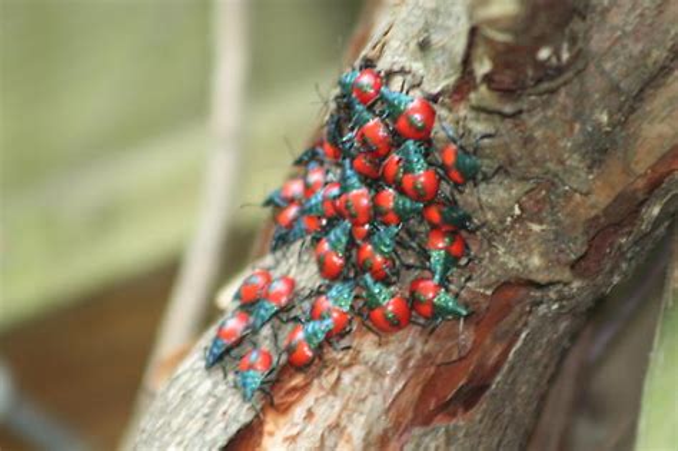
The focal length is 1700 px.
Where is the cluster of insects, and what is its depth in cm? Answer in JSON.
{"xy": [358, 231], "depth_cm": 18.5}
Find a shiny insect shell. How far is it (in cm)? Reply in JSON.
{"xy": [226, 337], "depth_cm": 18.8}
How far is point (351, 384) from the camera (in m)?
0.181
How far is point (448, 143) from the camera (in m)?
0.174
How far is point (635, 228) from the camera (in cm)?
18.0
